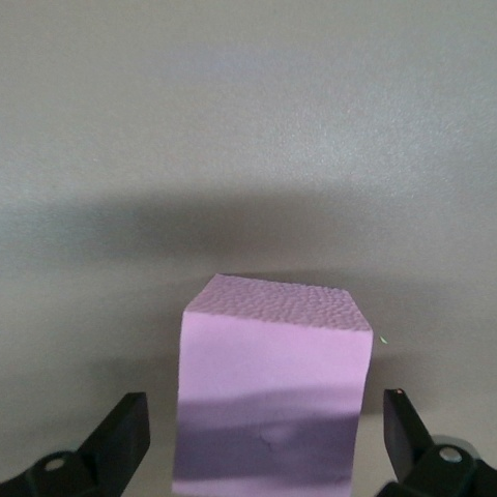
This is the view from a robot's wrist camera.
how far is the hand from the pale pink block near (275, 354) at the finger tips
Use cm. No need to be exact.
5
